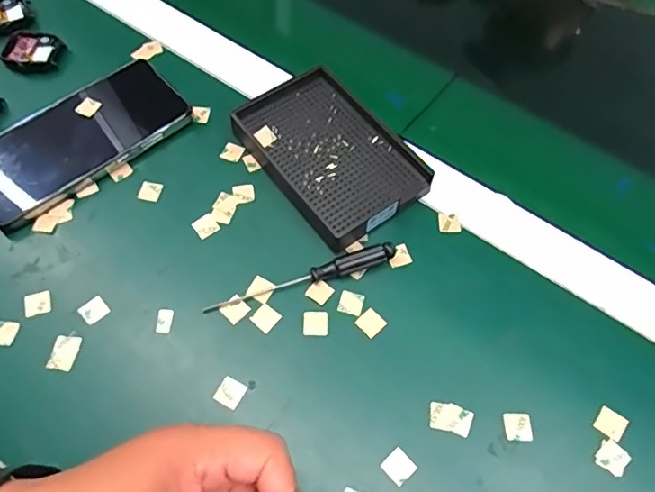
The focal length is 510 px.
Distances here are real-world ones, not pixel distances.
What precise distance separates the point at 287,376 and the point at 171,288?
9.9cm

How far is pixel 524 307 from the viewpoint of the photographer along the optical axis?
0.347 meters

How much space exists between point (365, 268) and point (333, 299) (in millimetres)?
31

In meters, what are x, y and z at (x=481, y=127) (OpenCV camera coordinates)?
(0.131, -0.100, 0.434)

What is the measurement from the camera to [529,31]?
107.8 cm

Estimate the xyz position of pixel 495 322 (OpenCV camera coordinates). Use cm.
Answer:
(11.2, 5.1, 34.3)

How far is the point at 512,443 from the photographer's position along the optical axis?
30.5cm

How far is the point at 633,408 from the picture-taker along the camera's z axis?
1.027 ft

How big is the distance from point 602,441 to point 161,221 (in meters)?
0.320

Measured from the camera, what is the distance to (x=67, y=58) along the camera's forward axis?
17.34 inches

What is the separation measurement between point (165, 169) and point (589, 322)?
322mm

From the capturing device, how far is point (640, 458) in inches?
11.83

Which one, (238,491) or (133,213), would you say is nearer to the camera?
(238,491)

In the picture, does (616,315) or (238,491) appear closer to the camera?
(238,491)

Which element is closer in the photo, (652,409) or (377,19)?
(652,409)

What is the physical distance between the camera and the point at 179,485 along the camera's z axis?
0.746 feet

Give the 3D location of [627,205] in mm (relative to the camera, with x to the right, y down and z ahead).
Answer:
(235, -32, 401)

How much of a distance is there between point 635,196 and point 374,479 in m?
0.297

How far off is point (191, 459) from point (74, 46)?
14.97 inches

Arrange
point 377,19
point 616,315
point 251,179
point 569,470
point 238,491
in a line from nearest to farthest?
1. point 238,491
2. point 569,470
3. point 616,315
4. point 251,179
5. point 377,19

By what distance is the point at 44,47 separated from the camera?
0.440 m

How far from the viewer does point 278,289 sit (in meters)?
0.345

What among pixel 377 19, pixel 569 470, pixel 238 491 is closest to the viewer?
pixel 238 491
